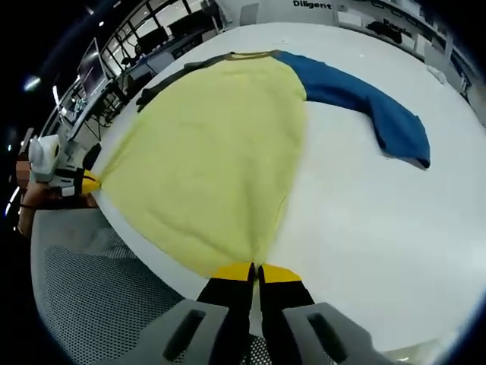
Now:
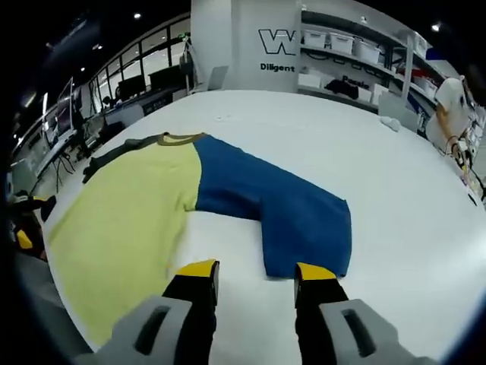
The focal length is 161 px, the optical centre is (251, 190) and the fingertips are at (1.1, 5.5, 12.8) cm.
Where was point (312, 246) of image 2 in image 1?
[408, 137]
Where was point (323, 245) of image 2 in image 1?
[414, 138]
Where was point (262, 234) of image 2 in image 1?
[373, 122]
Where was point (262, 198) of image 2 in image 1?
[367, 95]
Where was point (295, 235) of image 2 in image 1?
[397, 126]
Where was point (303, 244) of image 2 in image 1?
[403, 135]
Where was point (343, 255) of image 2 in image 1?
[426, 148]
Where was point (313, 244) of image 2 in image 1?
[408, 136]
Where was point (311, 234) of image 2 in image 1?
[405, 128]
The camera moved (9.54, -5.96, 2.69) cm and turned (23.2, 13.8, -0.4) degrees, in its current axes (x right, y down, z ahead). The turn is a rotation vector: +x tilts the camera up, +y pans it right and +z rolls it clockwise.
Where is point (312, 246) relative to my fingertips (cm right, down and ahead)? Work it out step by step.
Match in image 1: (408, 137)
Lens distortion: too large to triangulate
Depth ≈ 14.5 cm
Right of the camera ≈ 6.0 cm
Down from the camera ≈ 5.6 cm
From the fingertips = (right, down, depth) − fingertips = (6.0, 5.6, 14.5) − (1.1, 5.5, 12.8) = (4.9, 0.1, 1.7) cm
Is that point where the fingertips would close? no
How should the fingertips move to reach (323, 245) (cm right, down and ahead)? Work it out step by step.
Match in image 1: (414, 138)
Lens distortion: too large to triangulate
Depth ≈ 14.4 cm
Right of the camera ≈ 7.3 cm
Down from the camera ≈ 5.5 cm
From the fingertips = (right, down, depth) − fingertips = (7.3, 5.5, 14.4) − (1.1, 5.5, 12.8) = (6.2, 0.0, 1.6) cm
Is that point where the fingertips would close? no
